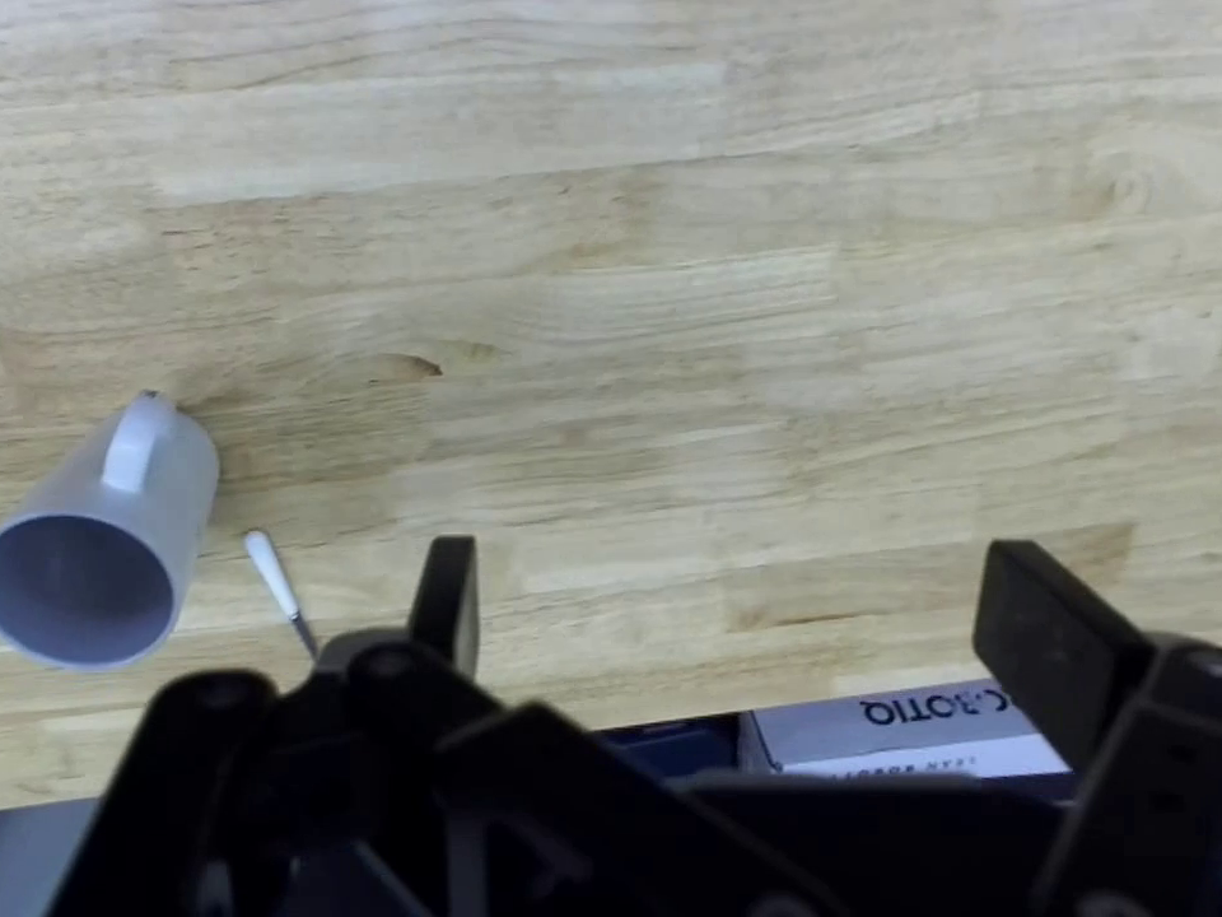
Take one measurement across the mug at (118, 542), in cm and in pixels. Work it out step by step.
True size ≈ 13.5 cm
Edge pixels: (20, 649), (210, 442)
Size in pixels = √((210 - 20)² + (649 - 442)²) = 281 px
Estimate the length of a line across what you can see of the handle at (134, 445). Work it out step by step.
True size ≈ 4.4 cm
Edge pixels: (114, 488), (159, 396)
Size in pixels = √((159 - 114)² + (488 - 396)²) = 102 px
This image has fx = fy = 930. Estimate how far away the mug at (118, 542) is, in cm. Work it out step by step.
Distance = focal length × true size / size in pixels = 930 × 13.5 / 281 = 44.7 cm
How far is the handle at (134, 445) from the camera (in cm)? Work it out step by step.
Distance = focal length × true size / size in pixels = 930 × 4.4 / 102 = 40.1 cm
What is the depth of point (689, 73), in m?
0.452
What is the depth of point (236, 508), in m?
0.534
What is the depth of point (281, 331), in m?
0.489
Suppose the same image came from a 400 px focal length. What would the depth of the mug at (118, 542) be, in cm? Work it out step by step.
Distance = focal length × true size / size in pixels = 400 × 13.5 / 281 = 19.2 cm
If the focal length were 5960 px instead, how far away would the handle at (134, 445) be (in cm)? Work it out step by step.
Distance = focal length × true size / size in pixels = 5960 × 4.4 / 102 = 257.1 cm
